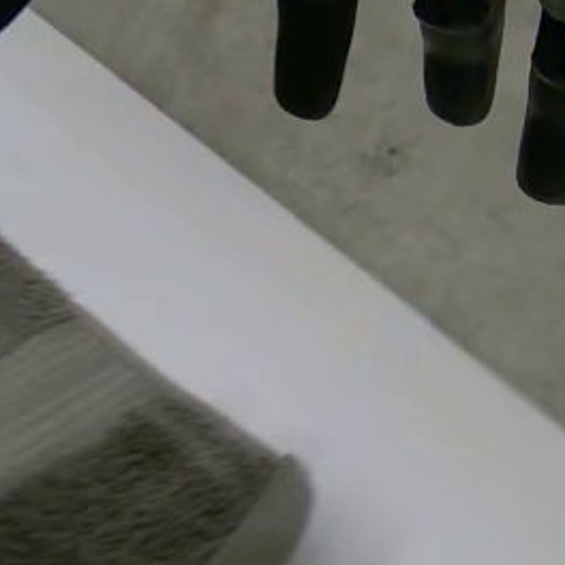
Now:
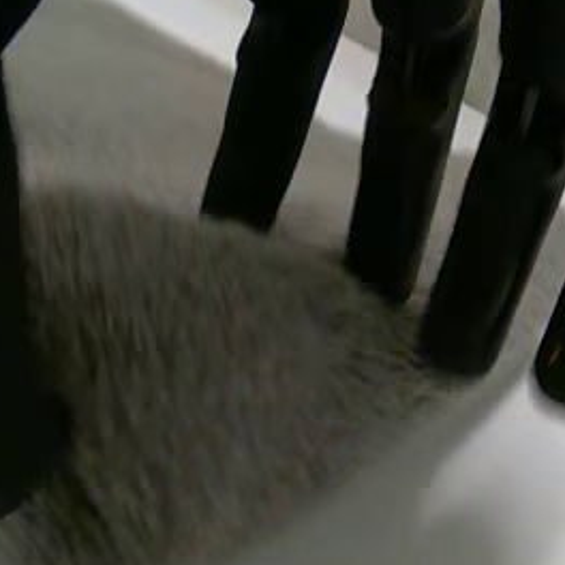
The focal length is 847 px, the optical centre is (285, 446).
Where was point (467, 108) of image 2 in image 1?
[153, 108]
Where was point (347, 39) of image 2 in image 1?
[36, 15]
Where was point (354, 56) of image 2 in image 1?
[32, 36]
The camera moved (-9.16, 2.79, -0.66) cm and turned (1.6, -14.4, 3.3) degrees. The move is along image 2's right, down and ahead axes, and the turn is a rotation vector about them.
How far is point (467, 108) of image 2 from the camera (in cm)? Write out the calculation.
In image 1: (153, 108)
Lens distortion: small
With the camera's turn undone = (153, 108) rotated by (-1.6, 14.4, -3.3) degrees = (349, 140)
Parallax in x = 349 - 467 = -118 px
Pixels from centre = 349 - 285 = 64 px
Depth = (focal length × move right - pixels from centre × move ahead) / parallax = (847 × (-9.16) - 64 × (-0.66)) / (-118) = (-7758.52 - (-42.24)) / (-118) = -7716.28 / (-118) = 65.4 cm
